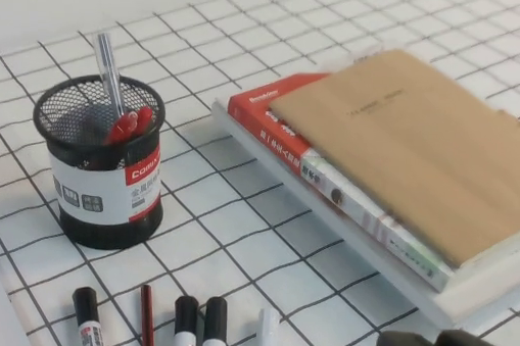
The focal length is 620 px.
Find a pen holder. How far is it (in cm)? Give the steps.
Location: (107, 184)
Endpoints: (99, 77), (99, 248)
Span in pixels = 248 - 77 = 171 px
Physical span ~ 12.7 cm
Distance from the camera = focal length * physical span / span in pixels = 620 * 12.7 / 171 = 46.0 cm
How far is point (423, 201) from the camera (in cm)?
42.3
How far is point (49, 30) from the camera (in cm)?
70.3
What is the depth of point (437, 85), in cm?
51.5
